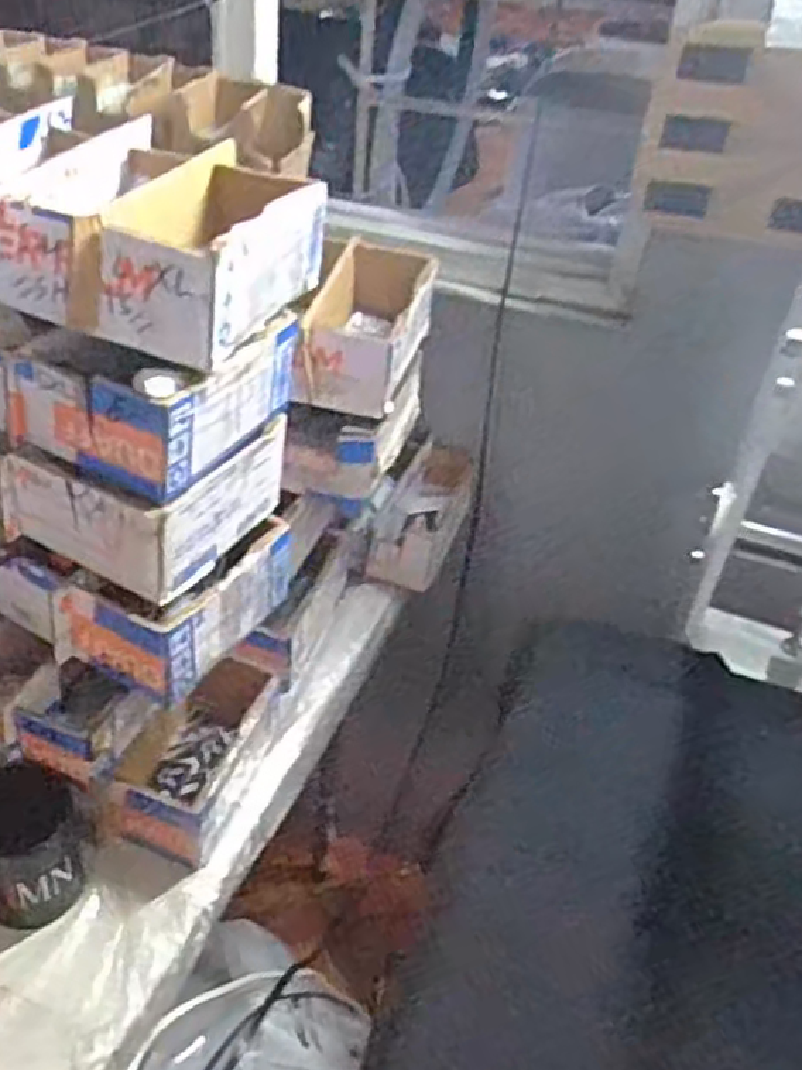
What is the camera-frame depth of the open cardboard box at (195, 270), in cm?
66.6
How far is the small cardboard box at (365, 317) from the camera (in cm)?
90.6
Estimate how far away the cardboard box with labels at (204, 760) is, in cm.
84.3
